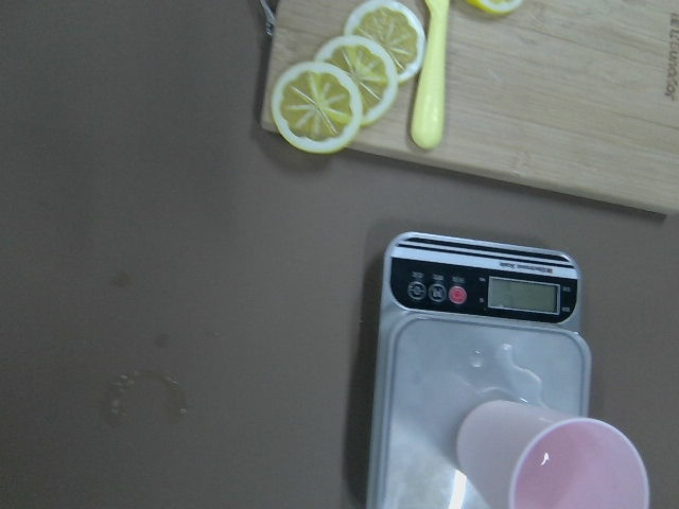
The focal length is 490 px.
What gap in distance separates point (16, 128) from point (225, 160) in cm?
12.7

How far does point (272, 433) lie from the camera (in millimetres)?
317

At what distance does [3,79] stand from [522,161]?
1.126 feet

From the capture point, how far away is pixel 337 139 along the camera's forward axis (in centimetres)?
31.4

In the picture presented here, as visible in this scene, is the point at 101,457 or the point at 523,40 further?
the point at 523,40

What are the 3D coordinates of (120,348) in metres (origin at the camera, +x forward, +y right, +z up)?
(0.305, -0.136, -0.056)

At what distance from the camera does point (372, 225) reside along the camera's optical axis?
0.339 metres

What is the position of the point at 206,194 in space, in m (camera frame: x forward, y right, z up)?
(0.318, -0.086, 0.041)

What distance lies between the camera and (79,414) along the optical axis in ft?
0.983

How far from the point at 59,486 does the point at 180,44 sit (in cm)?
28.6

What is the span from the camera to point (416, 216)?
34.8cm

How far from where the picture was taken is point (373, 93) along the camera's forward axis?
0.323 meters

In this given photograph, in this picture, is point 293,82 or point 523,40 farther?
point 523,40

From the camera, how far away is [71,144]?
307mm

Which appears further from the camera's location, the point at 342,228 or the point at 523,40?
the point at 523,40

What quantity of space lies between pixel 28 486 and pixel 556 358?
0.338m

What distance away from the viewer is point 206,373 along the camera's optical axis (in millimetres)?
312

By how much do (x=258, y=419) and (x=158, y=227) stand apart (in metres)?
0.138

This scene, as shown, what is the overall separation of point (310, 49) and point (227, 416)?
24.2 centimetres

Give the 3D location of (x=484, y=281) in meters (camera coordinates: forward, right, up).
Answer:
(0.323, 0.094, -0.016)

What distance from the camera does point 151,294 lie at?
0.309 meters
